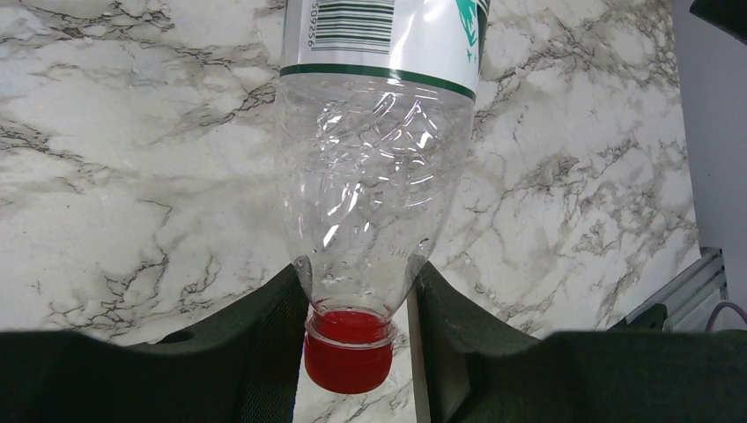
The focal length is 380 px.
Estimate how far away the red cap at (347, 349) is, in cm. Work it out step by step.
Actual span ≈ 2.5 cm
Endpoints: (343, 393), (352, 311)
Span in pixels = √((352 - 343)² + (393 - 311)²) = 82 px
Distance from the camera = focal length · actual span / span in pixels = 380 · 2.5 / 82 = 11.6 cm
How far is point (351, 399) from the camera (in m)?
0.27
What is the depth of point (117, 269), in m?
0.20
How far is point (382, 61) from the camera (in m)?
0.09
